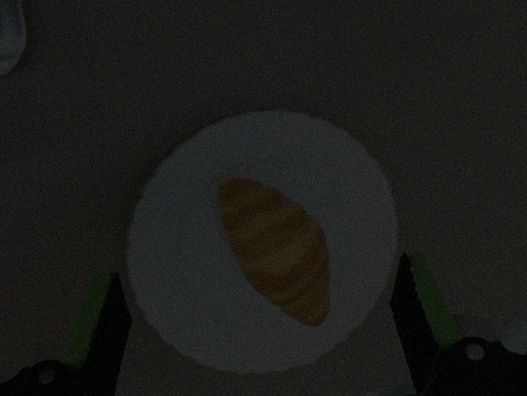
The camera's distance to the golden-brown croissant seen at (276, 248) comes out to 33.8 centimetres.
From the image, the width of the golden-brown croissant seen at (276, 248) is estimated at 6.8 centimetres.
